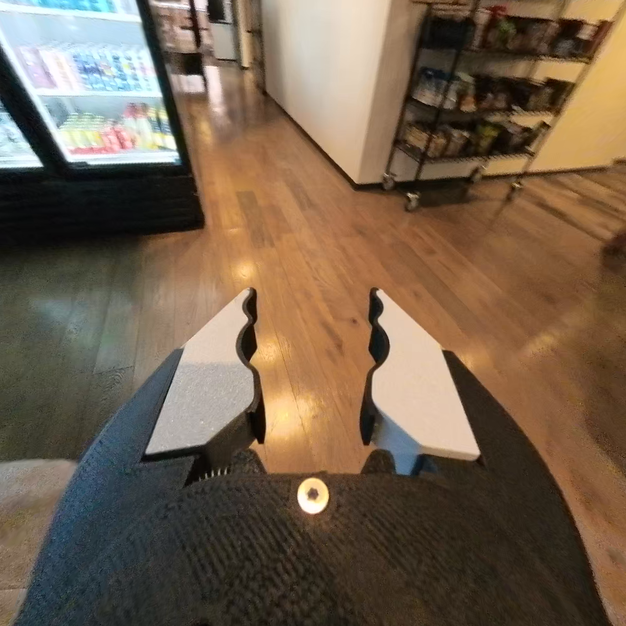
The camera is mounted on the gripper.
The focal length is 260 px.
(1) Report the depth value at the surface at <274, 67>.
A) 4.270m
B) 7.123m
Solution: A
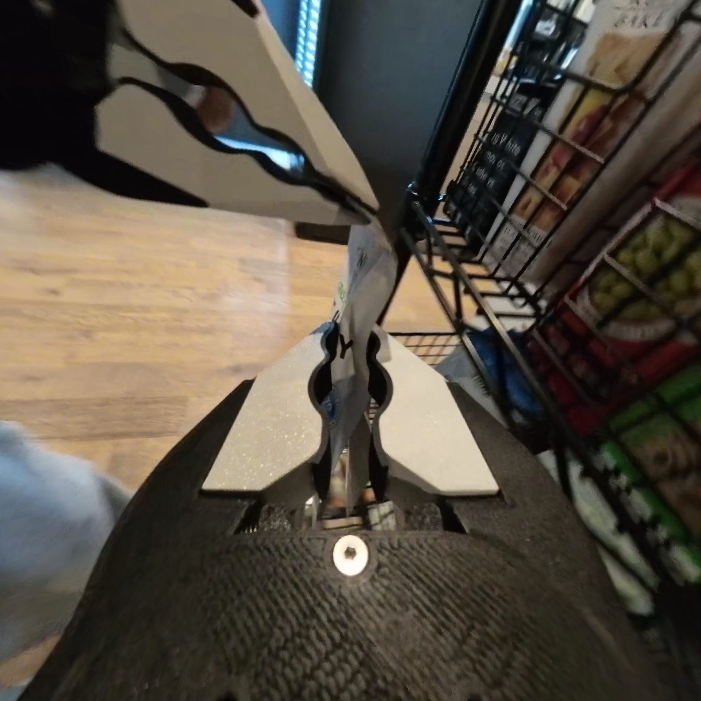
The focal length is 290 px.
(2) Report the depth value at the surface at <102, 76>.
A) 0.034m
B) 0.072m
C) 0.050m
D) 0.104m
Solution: D
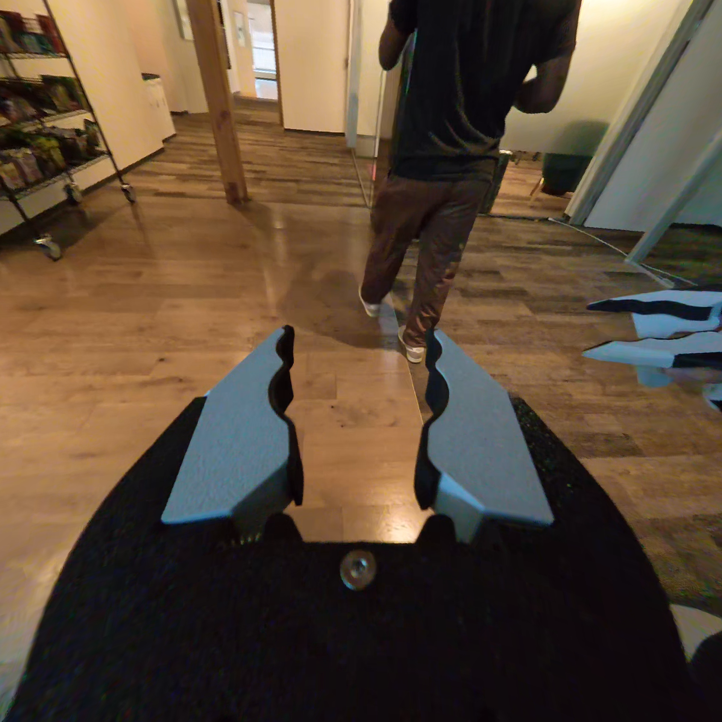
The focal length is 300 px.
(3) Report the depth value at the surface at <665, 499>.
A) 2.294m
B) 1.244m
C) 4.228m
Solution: B
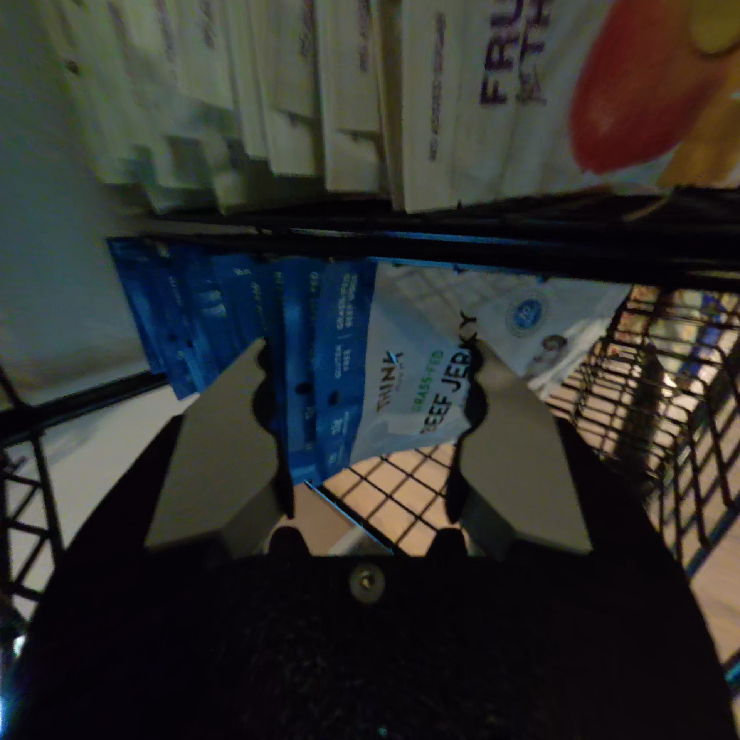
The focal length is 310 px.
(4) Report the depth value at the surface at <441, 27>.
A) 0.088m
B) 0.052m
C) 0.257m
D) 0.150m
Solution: A
